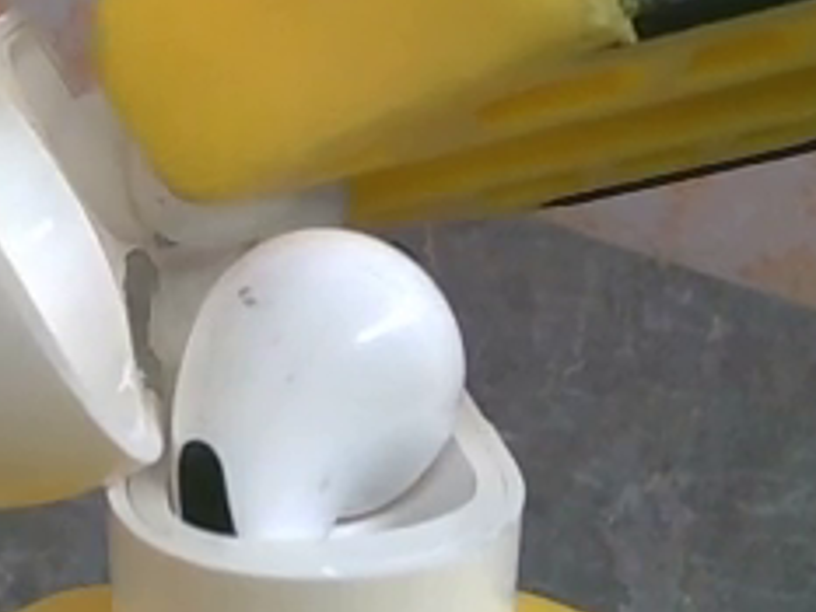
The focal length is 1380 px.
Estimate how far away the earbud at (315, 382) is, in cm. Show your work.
Actual span ≈ 1.6 cm
Opposite edges: (176, 382), (464, 382)
Span in the image = 464 - 176 = 288 px
Distance = focal length × actual span / span in the image = 1380 × 1.6 / 288 = 7.7 cm
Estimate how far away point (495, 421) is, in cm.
59.1
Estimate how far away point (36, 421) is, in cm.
7.6
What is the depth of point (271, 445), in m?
0.072
